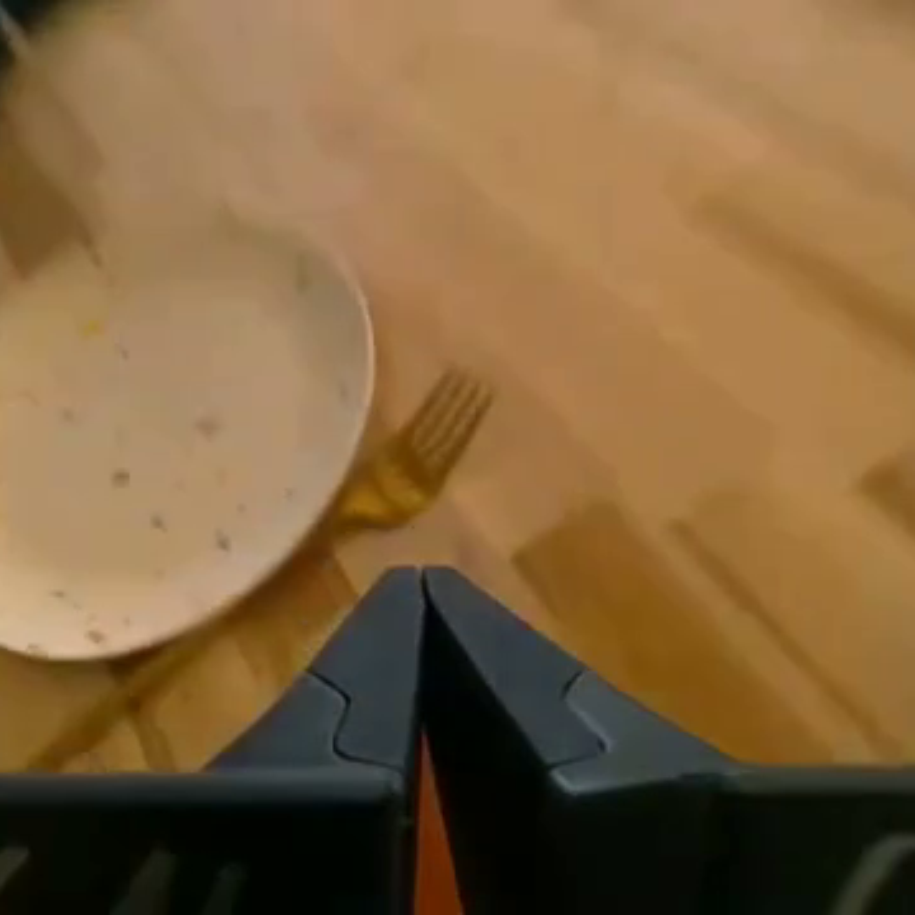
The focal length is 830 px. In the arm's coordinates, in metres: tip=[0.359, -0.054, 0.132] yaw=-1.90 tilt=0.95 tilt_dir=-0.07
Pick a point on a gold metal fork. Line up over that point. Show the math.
Gold metal fork: at (415, 456)
Spot straight below the gripper: (565, 786)
Error right in the image ≈ -0.038 m
Error up in the image ≈ 0.114 m
Image right, in the arm's axes = (cos(yaw), sin(yaw)) = (cos(-1.90), sin(-1.90)) = (-0.323, -0.946)
Image up, in the arm's axes = (-sin(yaw), cos(yaw)) = (0.946, -0.323)
Move = error right × image right + error up × image up = -0.038 × (-0.323, -0.946) + 0.114 × (0.946, -0.323) = (0.120, -0.001) m
Target = tip + move = (0.359, -0.054) + (0.120, -0.001) = (0.479, -0.055) m
Distance to move = √(0.120² + (-0.001)²) = 0.120 m
Lined up already (within 0.02 m)? 0.120 ≥ 0.02, so no
